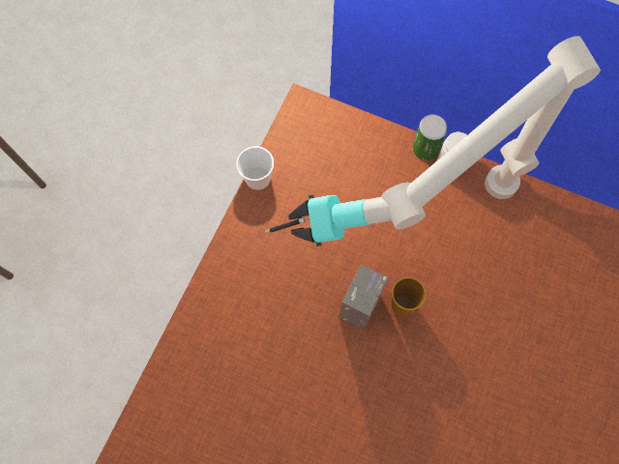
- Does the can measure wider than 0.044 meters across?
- Yes.
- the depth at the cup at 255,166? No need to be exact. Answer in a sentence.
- From the viewpoint of this photo, the cup at 255,166 is 1.7 meters away.
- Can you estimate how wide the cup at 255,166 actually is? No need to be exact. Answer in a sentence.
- The cup at 255,166 is approximately 0.1 meters in width.
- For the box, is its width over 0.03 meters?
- Yes.
